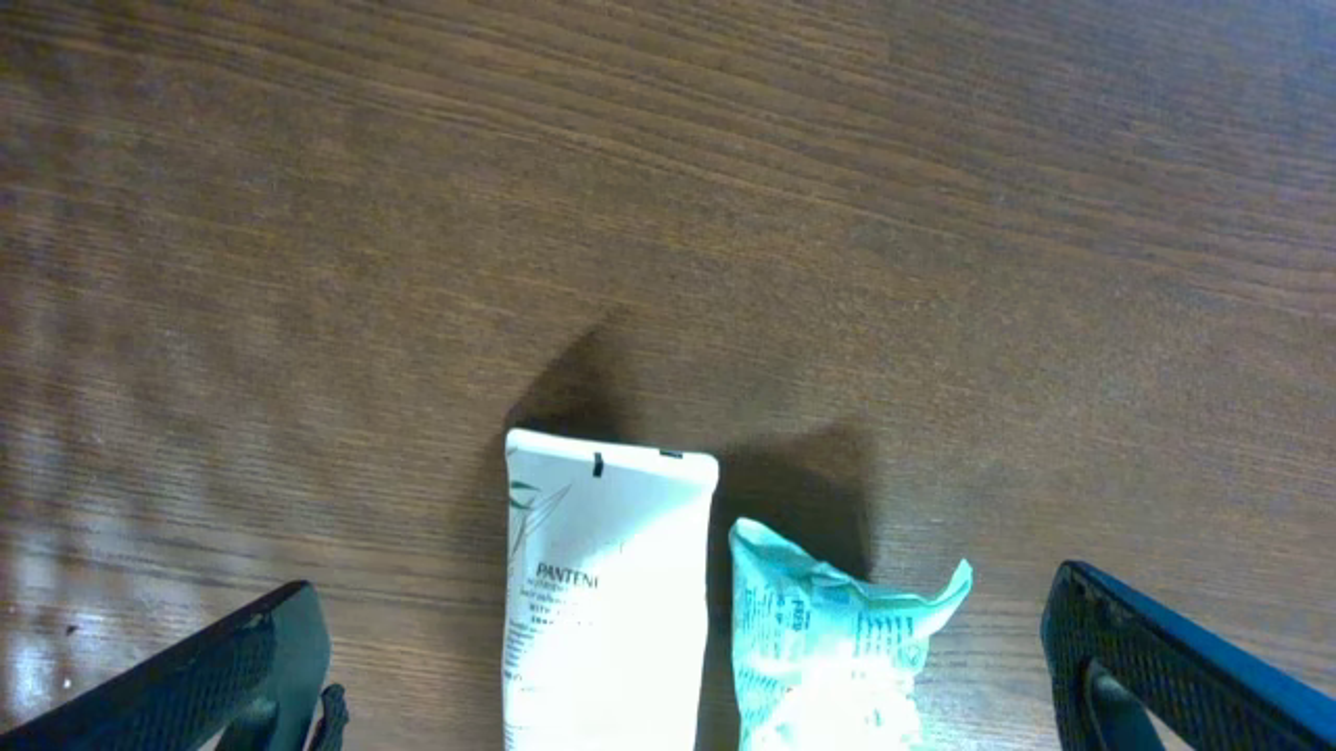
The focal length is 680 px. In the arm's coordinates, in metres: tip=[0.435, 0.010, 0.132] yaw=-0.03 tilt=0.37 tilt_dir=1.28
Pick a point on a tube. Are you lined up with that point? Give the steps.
Tube: at (610, 499)
Going straight down, the gripper lands at: (629, 453)
Gap right in the picture ~ -0.006 m
Gap up in the picture ~ -0.013 m
Picture right, in the arm's axes = (cos(yaw), sin(yaw)) = (cos(-0.03), sin(-0.03)) = (1.000, -0.030)
Picture up, in the arm's axes = (-sin(yaw), cos(yaw)) = (0.030, 1.000)
Move = gap right * picture right + gap up * picture up = -0.006 * (1.000, -0.030) + (-0.013) * (0.030, 1.000) = (-0.006, -0.013) m
Target = tip + move = (0.435, 0.010) + (-0.006, -0.013) = (0.429, -0.003) m
Distance to move = sqrt((-0.006)**2 + (-0.013)**2) = 0.014 m
Lined up (within 0.02 m)? 0.014 < 0.02, so yes
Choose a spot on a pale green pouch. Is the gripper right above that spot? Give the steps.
Pale green pouch: at (831, 633)
Going straight down, the gripper lands at: (629, 453)
Gap right in the picture ~ 0.061 m
Gap up in the picture ~ -0.052 m
Picture right, in the arm's axes = (cos(yaw), sin(yaw)) = (cos(-0.03), sin(-0.03)) = (1.000, -0.030)
Picture up, in the arm's axes = (-sin(yaw), cos(yaw)) = (0.030, 1.000)
Move = gap right * picture right + gap up * picture up = 0.061 * (1.000, -0.030) + (-0.052) * (0.030, 1.000) = (0.059, -0.054) m
Target = tip + move = (0.435, 0.010) + (0.059, -0.054) = (0.494, -0.044) m
Distance to move = sqrt(0.059**2 + (-0.054)**2) = 0.080 m
Lined up (within 0.02 m)? 0.080 >= 0.02, so no
